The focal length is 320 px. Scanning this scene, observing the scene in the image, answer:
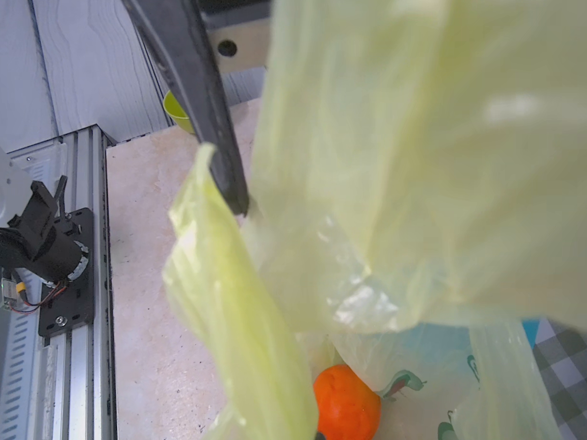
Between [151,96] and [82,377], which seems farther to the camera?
[151,96]

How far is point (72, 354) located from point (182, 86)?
0.47 metres

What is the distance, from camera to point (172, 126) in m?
0.66

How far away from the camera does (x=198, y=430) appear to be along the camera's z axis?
355 mm

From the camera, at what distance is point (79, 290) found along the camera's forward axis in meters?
0.47

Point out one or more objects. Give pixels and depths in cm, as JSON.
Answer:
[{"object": "small round oranges", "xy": [345, 414], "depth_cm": 28.0}]

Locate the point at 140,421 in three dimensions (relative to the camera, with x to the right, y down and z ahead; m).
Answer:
(-0.181, 0.223, 0.371)

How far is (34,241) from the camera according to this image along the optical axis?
40.4 centimetres

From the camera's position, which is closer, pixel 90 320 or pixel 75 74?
pixel 90 320

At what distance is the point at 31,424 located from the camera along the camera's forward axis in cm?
38.4

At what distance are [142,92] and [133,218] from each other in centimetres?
24.7

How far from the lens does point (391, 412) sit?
32.7cm

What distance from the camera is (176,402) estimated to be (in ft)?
1.23

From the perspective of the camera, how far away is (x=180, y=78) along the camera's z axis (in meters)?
0.08

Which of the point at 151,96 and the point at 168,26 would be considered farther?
the point at 151,96

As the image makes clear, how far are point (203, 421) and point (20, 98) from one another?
63.7 cm

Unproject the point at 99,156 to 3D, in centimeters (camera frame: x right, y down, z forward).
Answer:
(-35.3, -10.4, 62.8)

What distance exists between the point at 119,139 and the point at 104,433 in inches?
20.11
